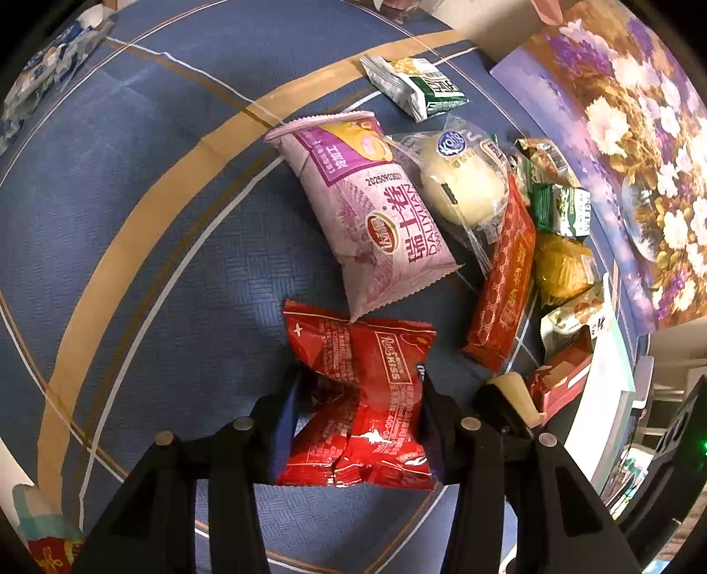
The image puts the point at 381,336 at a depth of 0.111 m.
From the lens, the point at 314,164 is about 0.103 m away.
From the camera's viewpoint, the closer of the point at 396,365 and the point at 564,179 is the point at 396,365.
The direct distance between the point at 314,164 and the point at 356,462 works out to 0.122 m.
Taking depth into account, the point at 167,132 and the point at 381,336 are 0.164 m apart.
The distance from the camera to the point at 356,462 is 0.093 m.
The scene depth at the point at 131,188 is 0.099 m.
